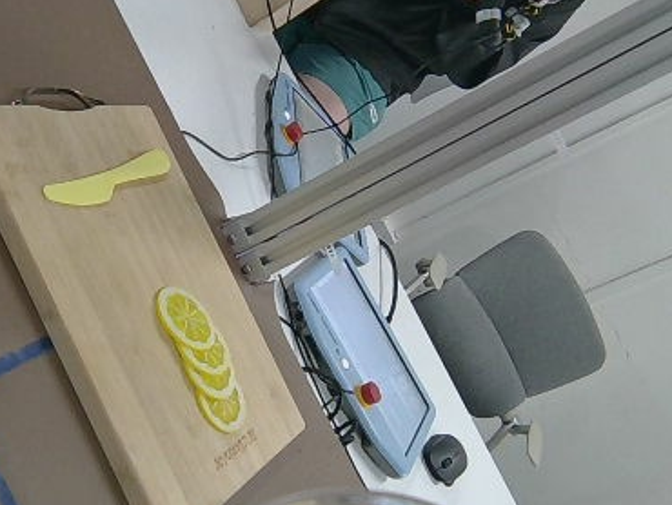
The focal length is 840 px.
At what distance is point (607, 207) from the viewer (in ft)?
8.448

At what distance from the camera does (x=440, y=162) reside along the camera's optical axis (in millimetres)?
731

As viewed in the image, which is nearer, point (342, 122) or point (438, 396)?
point (438, 396)

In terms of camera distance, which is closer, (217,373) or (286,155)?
(217,373)

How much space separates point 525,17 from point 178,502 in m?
1.020

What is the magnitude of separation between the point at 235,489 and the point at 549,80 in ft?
1.338

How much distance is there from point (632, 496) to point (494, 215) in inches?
39.37

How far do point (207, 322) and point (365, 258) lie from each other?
26.07 inches

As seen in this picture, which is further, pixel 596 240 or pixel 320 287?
pixel 596 240

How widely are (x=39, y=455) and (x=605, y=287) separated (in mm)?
2348

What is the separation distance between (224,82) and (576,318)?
1.412m

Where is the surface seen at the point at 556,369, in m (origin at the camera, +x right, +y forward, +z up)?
(0.604, 2.359, -0.322)

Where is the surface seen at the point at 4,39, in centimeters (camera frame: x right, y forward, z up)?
(-26.3, 65.1, 17.0)

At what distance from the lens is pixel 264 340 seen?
0.787 meters

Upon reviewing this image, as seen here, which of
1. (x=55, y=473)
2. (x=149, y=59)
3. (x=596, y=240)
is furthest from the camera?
(x=596, y=240)

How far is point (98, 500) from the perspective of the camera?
52.9cm

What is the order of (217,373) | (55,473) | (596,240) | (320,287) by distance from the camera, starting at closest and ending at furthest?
(55,473) → (217,373) → (320,287) → (596,240)

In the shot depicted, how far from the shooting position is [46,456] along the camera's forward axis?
507 millimetres

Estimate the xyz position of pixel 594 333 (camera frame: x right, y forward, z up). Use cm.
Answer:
(69.3, 231.4, -21.7)

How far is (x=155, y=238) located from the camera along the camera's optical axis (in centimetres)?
68.0

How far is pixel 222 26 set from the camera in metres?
1.333

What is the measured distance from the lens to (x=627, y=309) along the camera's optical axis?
2.626 meters

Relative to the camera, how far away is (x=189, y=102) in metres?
1.119
